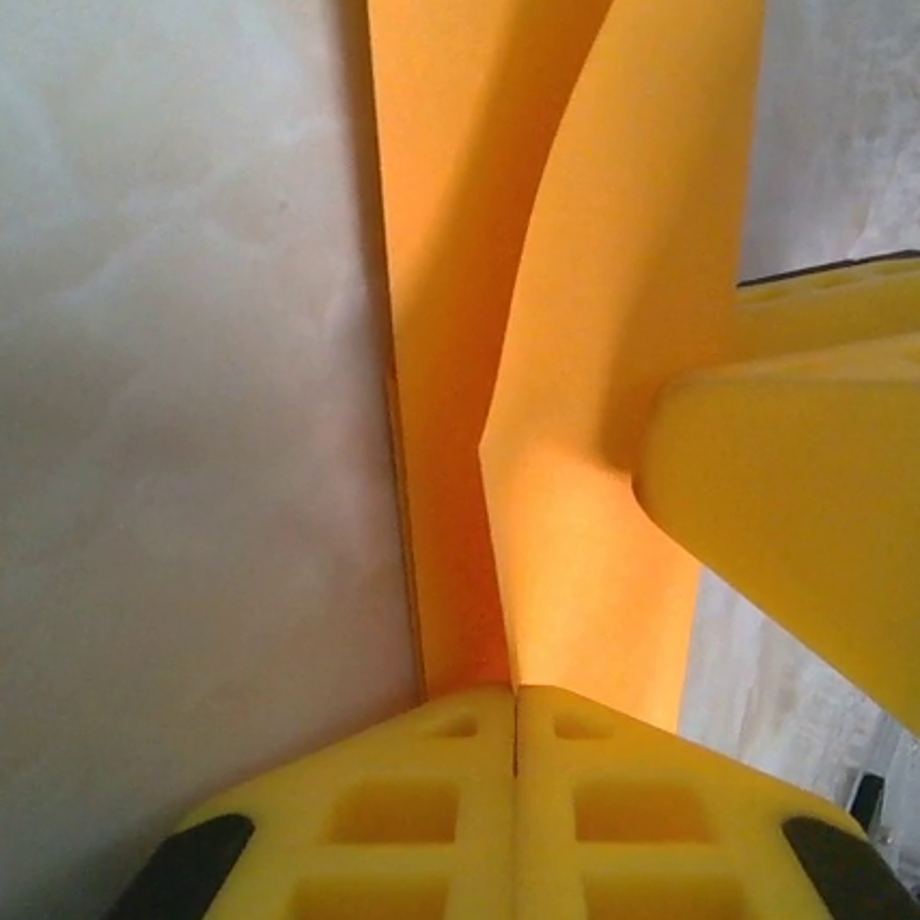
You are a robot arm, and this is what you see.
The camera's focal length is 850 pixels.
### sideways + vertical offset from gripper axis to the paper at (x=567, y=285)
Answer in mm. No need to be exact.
5mm to the right and 45mm up

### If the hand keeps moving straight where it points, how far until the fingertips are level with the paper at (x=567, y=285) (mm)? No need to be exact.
Around 19mm

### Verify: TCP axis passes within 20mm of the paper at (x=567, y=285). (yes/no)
No

